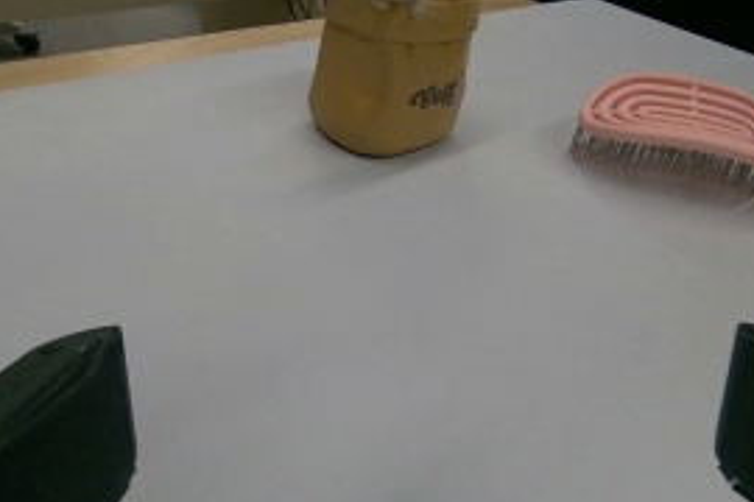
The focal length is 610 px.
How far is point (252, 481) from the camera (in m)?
0.17
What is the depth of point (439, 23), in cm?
28.6
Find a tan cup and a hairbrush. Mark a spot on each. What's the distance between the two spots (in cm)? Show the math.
Tan cup: at (392, 65), depth ≈ 29.0 cm
Hairbrush: at (691, 129), depth ≈ 31.8 cm
Difference in the image plane ≈ 16.1 cm
Depth difference = 31.8 - 29.0 = 2.8 cm
Total distance = sqrt(difference in the image plane^2 + depth difference^2) = sqrt(16.1^2 + 2.8^2) = 16.3 cm
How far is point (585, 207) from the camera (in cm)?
30.7
